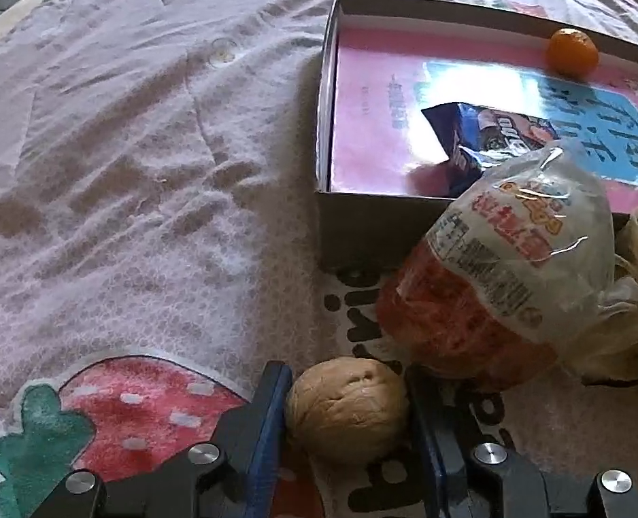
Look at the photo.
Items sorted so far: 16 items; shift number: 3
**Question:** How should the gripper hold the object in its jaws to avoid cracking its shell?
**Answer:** Firmly but gently

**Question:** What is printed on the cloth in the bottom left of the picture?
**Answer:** A red strawberry

**Question:** depth of the shallow box at pixel (351, 223)
In inches, please. Round it.
**Answer:** 5 inches.

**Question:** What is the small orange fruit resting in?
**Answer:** The shallow box

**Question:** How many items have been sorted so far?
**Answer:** 16 items

